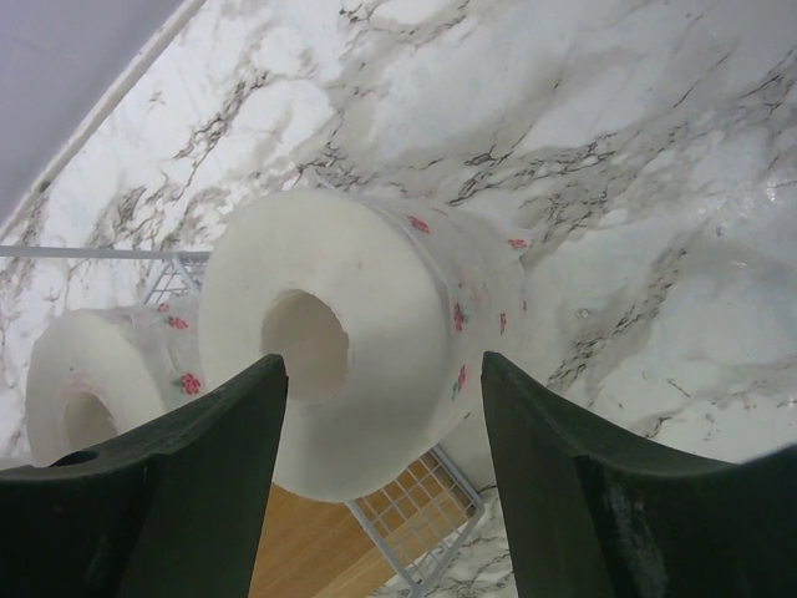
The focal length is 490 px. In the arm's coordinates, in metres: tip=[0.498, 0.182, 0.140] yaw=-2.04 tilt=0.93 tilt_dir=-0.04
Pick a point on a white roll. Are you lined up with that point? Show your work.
White roll: pixel (374, 288)
Spot straight below the gripper: (388, 364)
Gap right in the image ~ -0.004 m
Gap up in the image ~ 0.023 m
Image right, in the arm's axes = (cos(yaw), sin(yaw)) = (cos(-2.04), sin(-2.04)) = (-0.452, -0.892)
Image up, in the arm's axes = (-sin(yaw), cos(yaw)) = (0.892, -0.452)
Move = gap right * image right + gap up * image up = -0.004 * (-0.452, -0.892) + 0.023 * (0.892, -0.452) = (0.022, -0.007) m
New position = tip + move = (0.498, 0.182) + (0.022, -0.007) = (0.520, 0.175) m
Length of the move = sqrt(0.022**2 + (-0.007)**2) = 0.023 m
Lined up (within 0.02 m)? 0.023 >= 0.02, so no
